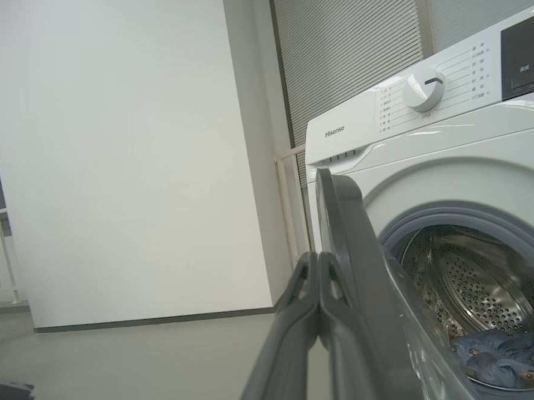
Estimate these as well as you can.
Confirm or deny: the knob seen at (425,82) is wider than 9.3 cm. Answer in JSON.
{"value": false}
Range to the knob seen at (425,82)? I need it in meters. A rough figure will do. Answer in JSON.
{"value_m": 0.38}
